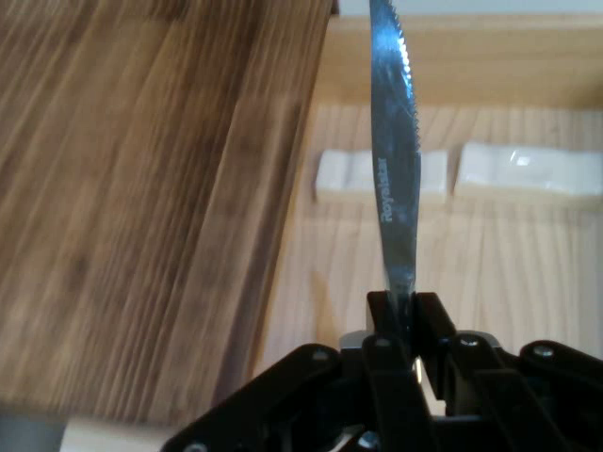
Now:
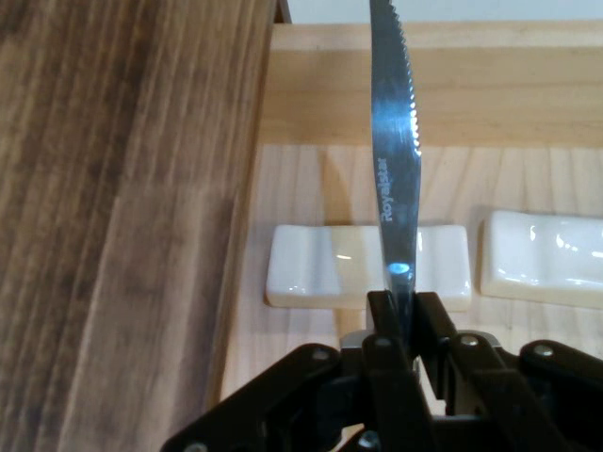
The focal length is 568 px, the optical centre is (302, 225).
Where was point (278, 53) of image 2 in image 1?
[332, 33]
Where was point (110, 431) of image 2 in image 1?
[232, 210]
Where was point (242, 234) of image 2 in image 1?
[305, 124]
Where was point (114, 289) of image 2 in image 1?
[235, 146]
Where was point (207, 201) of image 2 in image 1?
[287, 104]
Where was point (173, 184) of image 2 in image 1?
[268, 95]
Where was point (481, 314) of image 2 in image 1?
[454, 207]
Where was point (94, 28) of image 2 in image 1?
[225, 15]
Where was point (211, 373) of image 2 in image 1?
[286, 185]
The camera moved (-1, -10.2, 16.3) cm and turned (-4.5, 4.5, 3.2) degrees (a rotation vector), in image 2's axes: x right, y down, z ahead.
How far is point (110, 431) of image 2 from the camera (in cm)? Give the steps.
In image 1: (232, 210)
Lens distortion: small
Corrected for the turn = (232, 210) rotated by (4.5, -4.5, -3.2) degrees = (184, 170)
Disparity in y = 170 - 431 = -261 px
Pixels from centre = 170 - 225 = -55 px
Depth = (focal length · move down - pixels from centre · move ahead) / disparity = (568 · (-10.2) - (-55) · 16.3) / (-261) = (-5793.6 - (-896.5)) / (-261) = -4897.1 / (-261) = 18.8 cm
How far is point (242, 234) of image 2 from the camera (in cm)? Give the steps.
In image 1: (305, 124)
Lens distortion: small
Corrected for the turn = (305, 124) rotated by (4.5, -4.5, -3.2) degrees = (253, 78)
Disparity in y = 78 - 234 = -156 px
Pixels from centre = 78 - 225 = -147 px
Depth = (focal length · move down - pixels from centre · move ahead) / disparity = (568 · (-10.2) - (-147) · 16.3) / (-156) = (-5793.6 - (-2396.1)) / (-156) = -3397.5 / (-156) = 21.8 cm
